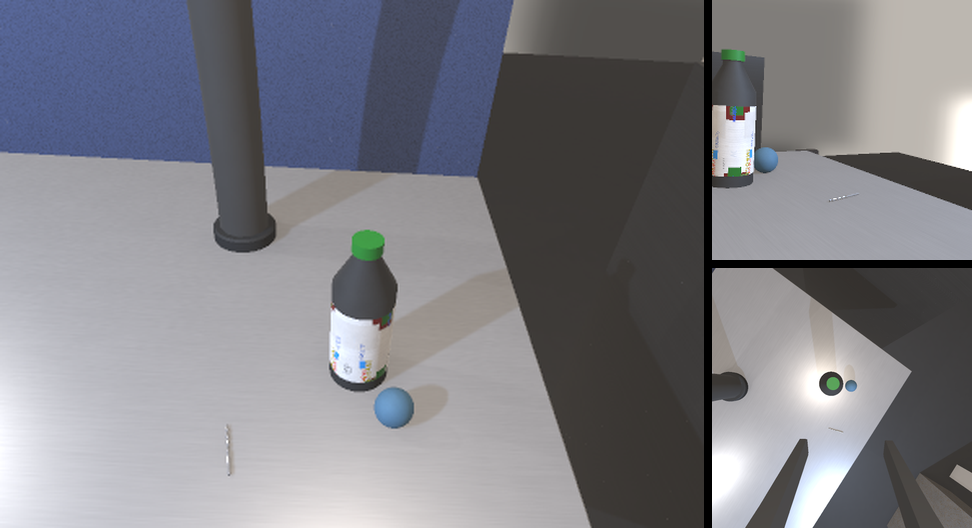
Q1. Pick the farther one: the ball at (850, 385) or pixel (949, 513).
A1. Pixel (949, 513)

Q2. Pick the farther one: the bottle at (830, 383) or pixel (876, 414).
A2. Pixel (876, 414)

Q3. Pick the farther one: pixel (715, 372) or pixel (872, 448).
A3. Pixel (872, 448)

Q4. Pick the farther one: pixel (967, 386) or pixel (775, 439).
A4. Pixel (967, 386)

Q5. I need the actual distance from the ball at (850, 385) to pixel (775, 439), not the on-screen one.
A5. About 0.310 meters

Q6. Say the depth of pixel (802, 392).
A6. About 0.526 meters

